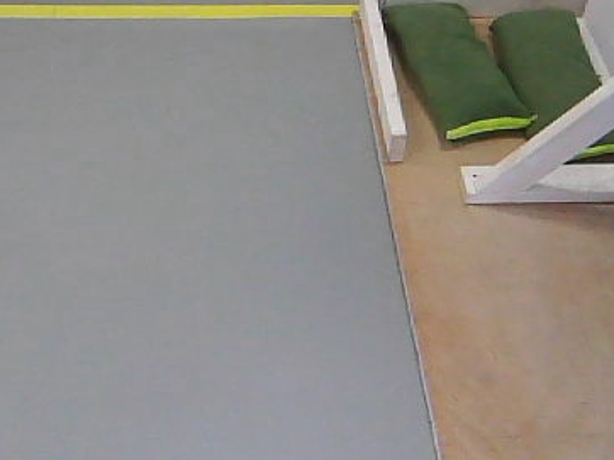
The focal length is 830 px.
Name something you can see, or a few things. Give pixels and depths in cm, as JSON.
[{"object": "white diagonal wooden brace", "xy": [565, 136], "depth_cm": 158.0}]
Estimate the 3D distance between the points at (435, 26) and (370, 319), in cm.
79.7
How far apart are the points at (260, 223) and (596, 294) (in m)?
0.659
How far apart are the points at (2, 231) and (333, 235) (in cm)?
66.8
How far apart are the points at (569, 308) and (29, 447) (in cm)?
100.1
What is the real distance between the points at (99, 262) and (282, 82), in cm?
66.7
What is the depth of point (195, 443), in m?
1.394
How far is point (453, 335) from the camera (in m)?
1.501
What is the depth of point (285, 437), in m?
1.400
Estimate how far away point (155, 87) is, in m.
1.970
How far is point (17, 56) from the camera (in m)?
2.088
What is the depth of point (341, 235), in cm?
167.6
